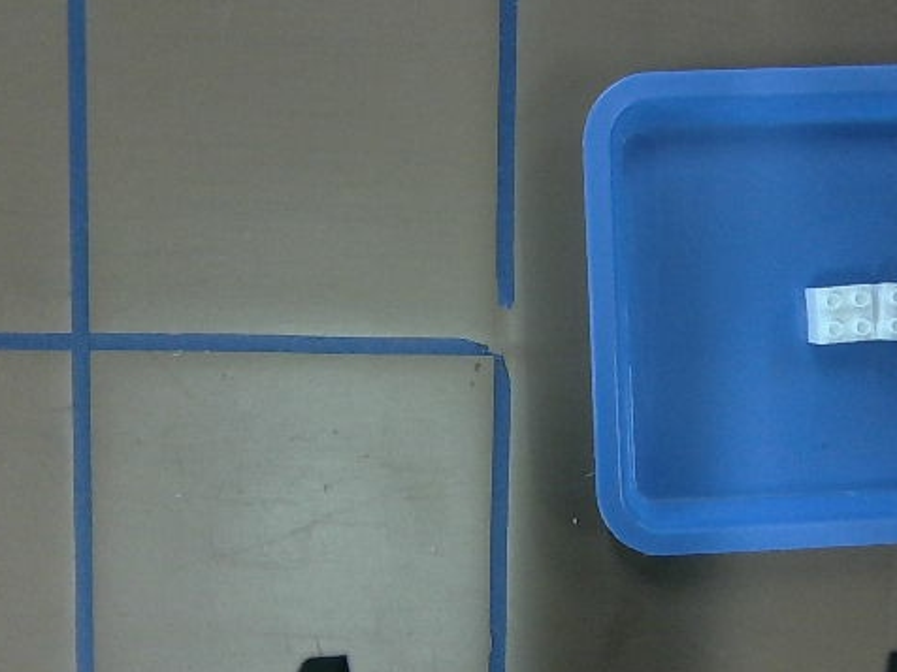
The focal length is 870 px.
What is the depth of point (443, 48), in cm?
49.7
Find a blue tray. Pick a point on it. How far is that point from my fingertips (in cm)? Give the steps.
Where the fingertips would meet: at (622, 663), depth ≈ 16.0 cm
Blue tray: at (749, 187), depth ≈ 50.8 cm
Ahead = object depth - fingertip depth = 50.8 - 16.0 = 34.8 cm
Right of the fingertips ≈ 10.0 cm
Down from the fingertips ≈ -15.2 cm
Straight-line distance = √(ahead² + right² + down²) = √(34.8² + 10.0² + (-15.2)²) = 39.3 cm
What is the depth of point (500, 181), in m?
0.503
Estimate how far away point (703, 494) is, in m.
0.520
